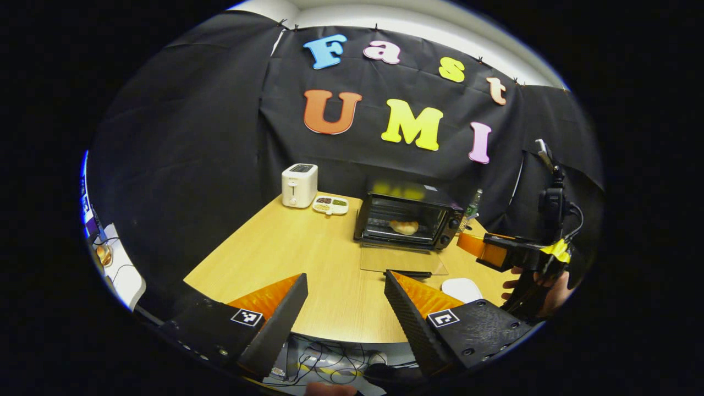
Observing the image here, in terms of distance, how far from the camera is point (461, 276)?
1.332ft

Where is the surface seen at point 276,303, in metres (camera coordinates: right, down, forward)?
(-0.047, 0.074, 0.087)

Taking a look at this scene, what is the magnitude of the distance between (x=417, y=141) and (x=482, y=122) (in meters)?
0.485

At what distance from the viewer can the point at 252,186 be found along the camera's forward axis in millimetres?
865

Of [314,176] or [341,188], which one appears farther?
[341,188]

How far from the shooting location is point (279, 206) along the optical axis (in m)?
0.664

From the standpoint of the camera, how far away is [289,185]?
0.630m

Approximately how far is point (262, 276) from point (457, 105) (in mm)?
1273

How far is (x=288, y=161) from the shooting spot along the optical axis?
89.5 cm

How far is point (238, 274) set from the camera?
12.57 inches

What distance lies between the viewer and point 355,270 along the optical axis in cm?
41.8

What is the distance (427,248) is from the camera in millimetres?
513

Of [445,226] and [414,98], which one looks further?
[414,98]

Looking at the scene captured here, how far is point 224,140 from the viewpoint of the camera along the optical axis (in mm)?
607

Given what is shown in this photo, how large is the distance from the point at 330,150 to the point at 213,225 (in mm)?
742

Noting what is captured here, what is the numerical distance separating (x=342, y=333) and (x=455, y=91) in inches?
51.93

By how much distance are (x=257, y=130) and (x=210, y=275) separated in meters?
0.822

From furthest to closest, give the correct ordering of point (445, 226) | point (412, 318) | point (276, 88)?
point (276, 88) > point (445, 226) > point (412, 318)

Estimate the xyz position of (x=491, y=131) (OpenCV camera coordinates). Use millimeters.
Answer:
(874, -493, 735)

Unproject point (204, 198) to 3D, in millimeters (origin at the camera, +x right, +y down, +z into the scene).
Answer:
(-645, -16, 580)

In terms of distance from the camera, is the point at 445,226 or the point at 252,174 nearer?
the point at 445,226

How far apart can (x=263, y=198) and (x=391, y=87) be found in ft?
3.424

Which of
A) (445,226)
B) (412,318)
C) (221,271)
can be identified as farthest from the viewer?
(445,226)
